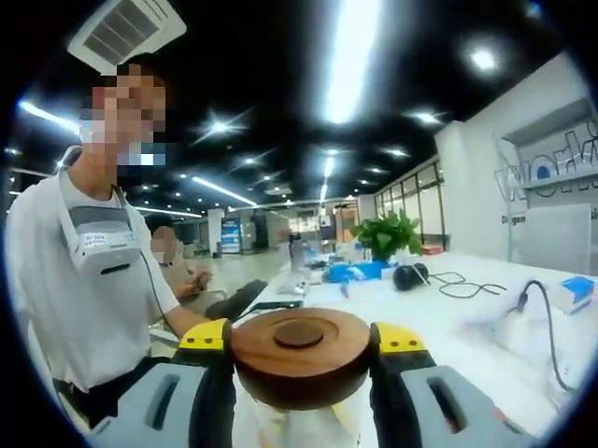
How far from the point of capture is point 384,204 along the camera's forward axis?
18.245 feet

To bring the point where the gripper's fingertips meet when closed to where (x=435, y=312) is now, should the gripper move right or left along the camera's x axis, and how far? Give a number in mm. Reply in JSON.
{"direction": "right", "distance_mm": 320}

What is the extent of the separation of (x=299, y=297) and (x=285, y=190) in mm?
4958

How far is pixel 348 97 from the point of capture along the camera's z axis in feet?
7.124

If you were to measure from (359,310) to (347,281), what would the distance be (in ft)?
0.508

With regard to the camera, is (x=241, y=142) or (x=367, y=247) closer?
(x=367, y=247)

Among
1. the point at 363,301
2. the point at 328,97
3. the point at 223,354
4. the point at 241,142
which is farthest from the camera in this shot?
the point at 241,142

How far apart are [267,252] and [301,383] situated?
5.402m

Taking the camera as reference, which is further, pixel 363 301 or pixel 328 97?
pixel 328 97

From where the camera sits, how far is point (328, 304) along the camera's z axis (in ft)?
1.945

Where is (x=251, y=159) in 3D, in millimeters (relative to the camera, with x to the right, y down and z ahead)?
(-1170, -1480, 3811)

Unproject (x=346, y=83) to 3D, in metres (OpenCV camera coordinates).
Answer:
(0.468, -1.810, 1.911)

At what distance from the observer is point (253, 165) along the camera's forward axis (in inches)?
163.21

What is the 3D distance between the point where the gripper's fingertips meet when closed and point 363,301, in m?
0.519

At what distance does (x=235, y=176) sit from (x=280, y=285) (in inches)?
171.77

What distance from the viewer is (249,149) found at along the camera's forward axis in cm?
346.0

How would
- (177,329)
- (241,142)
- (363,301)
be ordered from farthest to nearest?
(241,142) > (363,301) > (177,329)

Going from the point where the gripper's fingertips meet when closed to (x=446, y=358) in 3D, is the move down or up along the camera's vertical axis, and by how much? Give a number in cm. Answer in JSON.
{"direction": "down", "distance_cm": 16.5}

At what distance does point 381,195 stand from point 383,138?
252.1cm

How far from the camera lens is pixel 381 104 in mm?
2275

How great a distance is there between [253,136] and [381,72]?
2288 mm

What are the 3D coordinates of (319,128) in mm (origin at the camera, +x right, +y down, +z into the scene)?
(181, -1690, 2966)

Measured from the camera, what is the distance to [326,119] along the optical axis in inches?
107.54

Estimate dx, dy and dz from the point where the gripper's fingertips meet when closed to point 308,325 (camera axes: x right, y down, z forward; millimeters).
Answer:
(-11, -6, -33)

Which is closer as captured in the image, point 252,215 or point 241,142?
point 241,142

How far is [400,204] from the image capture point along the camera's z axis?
5407 millimetres

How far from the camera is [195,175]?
13.381 feet
